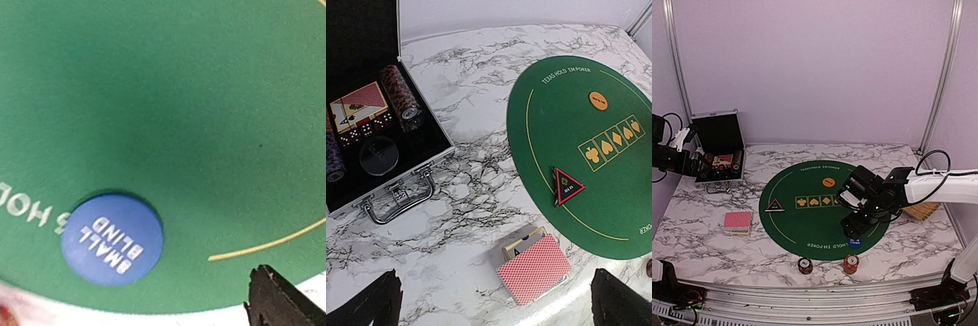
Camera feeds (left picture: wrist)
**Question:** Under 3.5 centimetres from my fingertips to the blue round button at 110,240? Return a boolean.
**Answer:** False

